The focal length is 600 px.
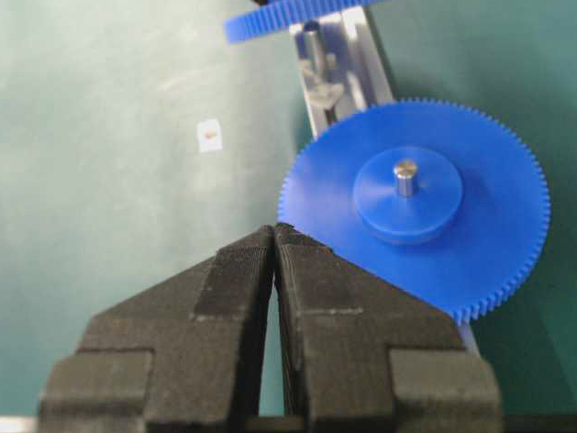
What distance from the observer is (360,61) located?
1.455ft

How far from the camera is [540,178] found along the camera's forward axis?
326mm

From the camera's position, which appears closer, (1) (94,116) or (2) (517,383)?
(2) (517,383)

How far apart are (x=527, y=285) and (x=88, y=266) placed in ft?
0.948

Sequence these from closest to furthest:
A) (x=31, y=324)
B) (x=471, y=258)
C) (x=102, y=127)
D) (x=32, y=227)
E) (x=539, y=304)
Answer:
1. (x=471, y=258)
2. (x=539, y=304)
3. (x=31, y=324)
4. (x=32, y=227)
5. (x=102, y=127)

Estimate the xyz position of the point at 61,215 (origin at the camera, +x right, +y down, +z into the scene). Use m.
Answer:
(-0.170, -0.001, 0.447)

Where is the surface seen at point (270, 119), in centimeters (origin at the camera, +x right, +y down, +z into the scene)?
(-1.4, -7.4, 45.8)

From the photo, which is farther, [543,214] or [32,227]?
[32,227]

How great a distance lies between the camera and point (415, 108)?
1.205ft

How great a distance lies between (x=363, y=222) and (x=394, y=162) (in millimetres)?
40

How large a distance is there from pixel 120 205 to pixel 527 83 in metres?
0.308

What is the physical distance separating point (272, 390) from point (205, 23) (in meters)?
0.340

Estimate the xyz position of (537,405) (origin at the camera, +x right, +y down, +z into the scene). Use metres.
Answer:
(0.131, 0.099, 0.313)

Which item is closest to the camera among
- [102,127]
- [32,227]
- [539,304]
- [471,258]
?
[471,258]

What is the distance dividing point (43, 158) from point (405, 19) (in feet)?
1.031

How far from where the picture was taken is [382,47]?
473mm

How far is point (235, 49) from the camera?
50.7 cm

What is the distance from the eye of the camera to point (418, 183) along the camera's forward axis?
0.328 meters

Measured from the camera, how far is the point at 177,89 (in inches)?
19.49

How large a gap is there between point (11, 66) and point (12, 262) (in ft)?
0.722

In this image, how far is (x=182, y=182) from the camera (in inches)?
17.40

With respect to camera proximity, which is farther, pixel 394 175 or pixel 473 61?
pixel 473 61

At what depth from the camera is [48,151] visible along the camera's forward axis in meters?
0.486
